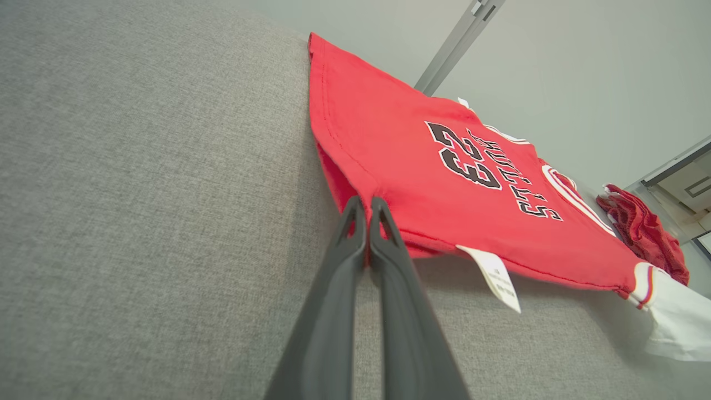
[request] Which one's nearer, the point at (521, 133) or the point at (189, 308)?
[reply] point at (189, 308)
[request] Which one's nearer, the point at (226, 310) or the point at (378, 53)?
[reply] point at (226, 310)
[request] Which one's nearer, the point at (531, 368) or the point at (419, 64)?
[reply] point at (531, 368)
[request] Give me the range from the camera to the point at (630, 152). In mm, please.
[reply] 871
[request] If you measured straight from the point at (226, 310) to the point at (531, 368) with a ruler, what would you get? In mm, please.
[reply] 190
